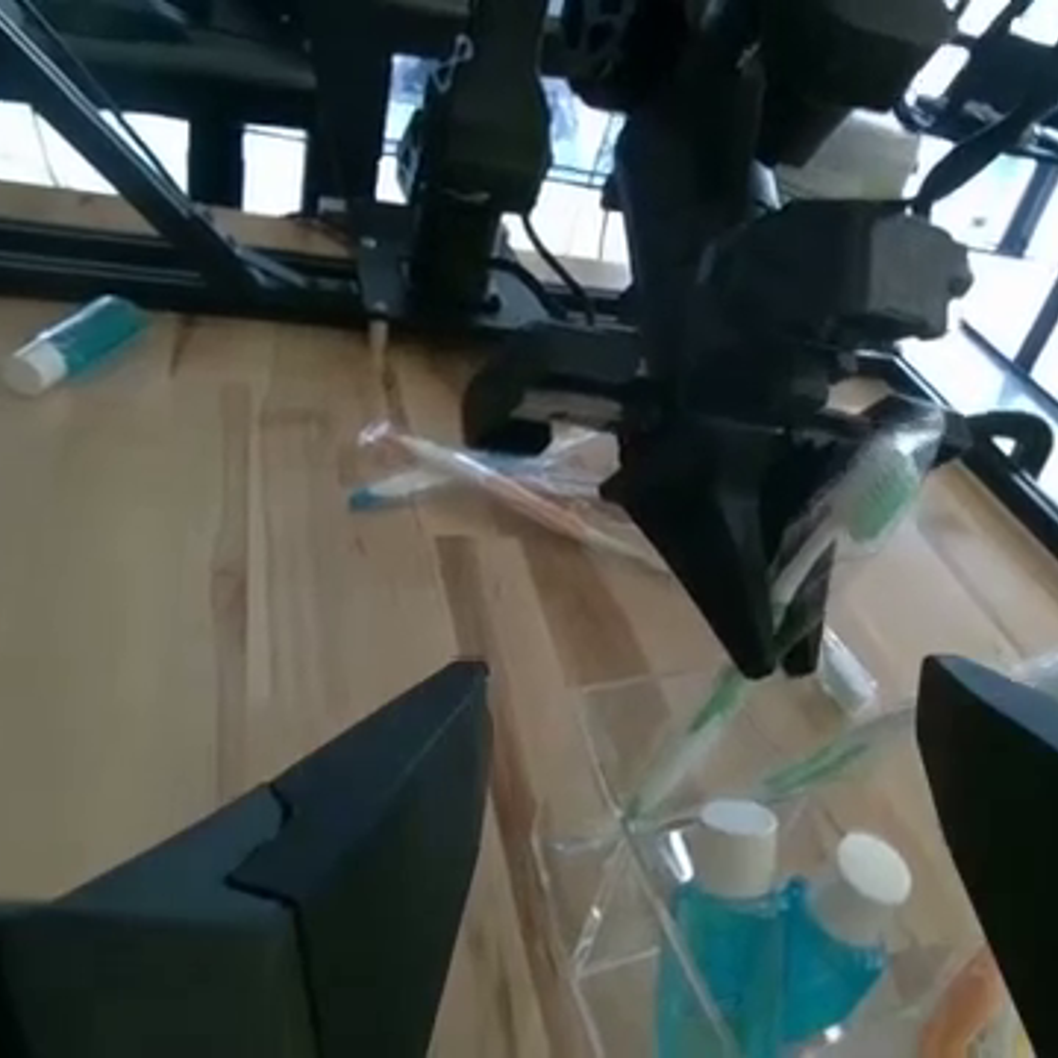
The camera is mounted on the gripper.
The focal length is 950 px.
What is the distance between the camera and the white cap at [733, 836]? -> Approximately 26.4 centimetres.
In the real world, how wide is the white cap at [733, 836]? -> Approximately 2.4 centimetres.
